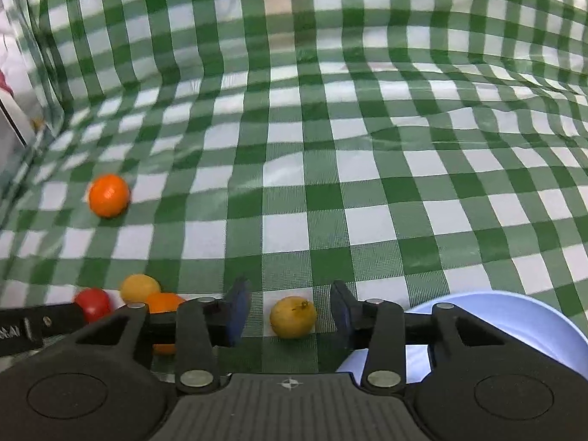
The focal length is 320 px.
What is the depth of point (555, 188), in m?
0.227
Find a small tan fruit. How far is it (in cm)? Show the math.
Location: (292, 315)
Opposite edges: (269, 317), (316, 317)
Apparent size = 316 - 269 = 47 px
Physical size ≈ 2.7 cm
Distance from the camera = focal length · physical size / apparent size = 320 · 2.7 / 47 = 18.4 cm
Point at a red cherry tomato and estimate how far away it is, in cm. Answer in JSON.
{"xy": [94, 301], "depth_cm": 18.0}
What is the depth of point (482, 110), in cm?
29.4
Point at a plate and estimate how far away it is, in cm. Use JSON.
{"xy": [523, 317], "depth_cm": 15.0}
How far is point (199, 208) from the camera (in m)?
0.250
